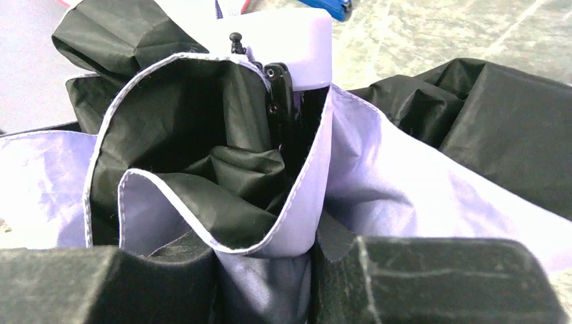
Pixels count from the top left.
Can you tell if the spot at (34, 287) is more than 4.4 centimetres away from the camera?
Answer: no
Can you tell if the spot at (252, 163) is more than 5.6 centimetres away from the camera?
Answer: yes
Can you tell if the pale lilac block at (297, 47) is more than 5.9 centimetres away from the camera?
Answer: yes
